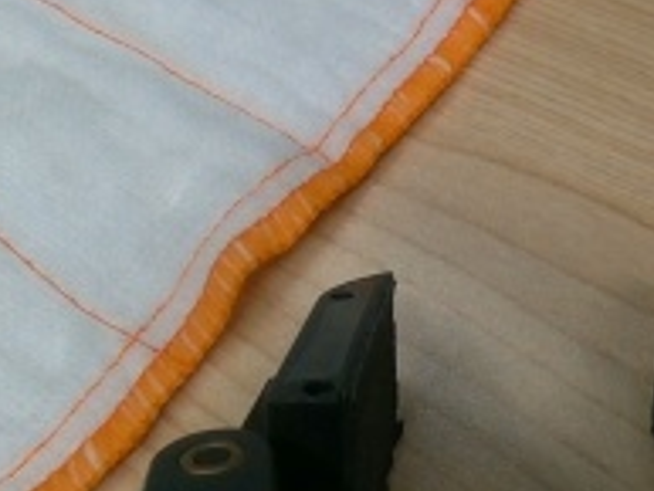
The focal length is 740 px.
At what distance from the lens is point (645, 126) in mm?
130

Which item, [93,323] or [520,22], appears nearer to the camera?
[93,323]

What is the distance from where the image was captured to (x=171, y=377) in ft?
0.382

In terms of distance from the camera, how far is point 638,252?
0.116 meters

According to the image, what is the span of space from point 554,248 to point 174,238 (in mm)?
64

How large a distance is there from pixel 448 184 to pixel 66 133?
7.3cm

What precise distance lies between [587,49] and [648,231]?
0.142 ft

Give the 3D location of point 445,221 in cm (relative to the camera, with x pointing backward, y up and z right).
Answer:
(-12.6, 0.4, 2.1)

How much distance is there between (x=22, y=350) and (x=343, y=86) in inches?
2.84

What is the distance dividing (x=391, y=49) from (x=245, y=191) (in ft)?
0.136

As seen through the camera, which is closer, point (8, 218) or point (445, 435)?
point (445, 435)

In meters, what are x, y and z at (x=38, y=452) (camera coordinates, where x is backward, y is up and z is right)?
(-0.114, -0.031, -0.041)

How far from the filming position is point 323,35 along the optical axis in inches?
6.02

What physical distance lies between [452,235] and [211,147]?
0.048 m

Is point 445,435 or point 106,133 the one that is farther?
point 106,133

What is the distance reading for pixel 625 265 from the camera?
0.115 metres

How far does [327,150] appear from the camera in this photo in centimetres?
13.7

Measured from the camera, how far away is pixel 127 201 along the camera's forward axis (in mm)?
137

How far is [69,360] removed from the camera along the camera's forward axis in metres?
0.122

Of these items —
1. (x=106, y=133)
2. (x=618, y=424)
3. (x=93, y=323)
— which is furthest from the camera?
(x=106, y=133)

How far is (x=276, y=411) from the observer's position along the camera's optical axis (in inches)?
2.78

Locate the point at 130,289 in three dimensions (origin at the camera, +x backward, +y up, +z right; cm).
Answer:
(-12.7, -0.8, -3.1)

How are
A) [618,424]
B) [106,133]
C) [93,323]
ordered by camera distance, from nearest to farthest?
[618,424]
[93,323]
[106,133]
